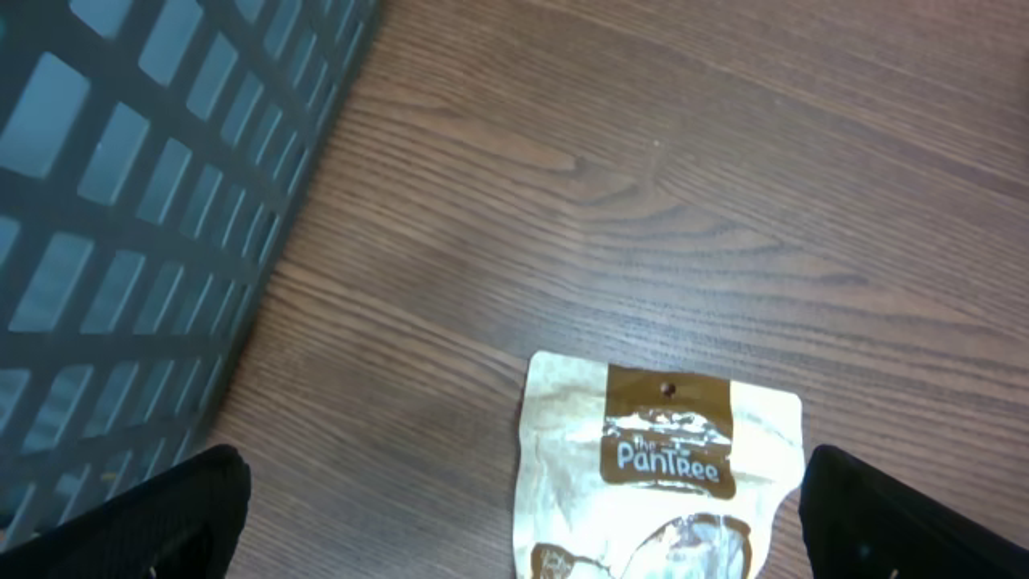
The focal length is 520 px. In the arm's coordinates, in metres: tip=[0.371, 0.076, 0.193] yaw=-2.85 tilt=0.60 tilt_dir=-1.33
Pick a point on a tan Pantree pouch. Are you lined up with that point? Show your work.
Tan Pantree pouch: pixel (660, 467)
Spot straight below the gripper: (498, 403)
Error right in the image ≈ 0.085 m
Error up in the image ≈ -0.031 m
Image right, in the arm's axes = (cos(yaw), sin(yaw)) = (cos(-2.85), sin(-2.85)) = (-0.958, -0.287)
Image up, in the arm's axes = (-sin(yaw), cos(yaw)) = (0.287, -0.958)
Move = error right · image right + error up · image up = 0.085 · (-0.958, -0.287) + (-0.031) · (0.287, -0.958) = (-0.090, 0.005) m
Goal = tip + move = (0.371, 0.076) + (-0.090, 0.005) = (0.281, 0.081) m
Distance to move = √((-0.090)² + 0.005²) = 0.090 m
Lined up (within 0.02 m)? 0.090 ≥ 0.02, so no
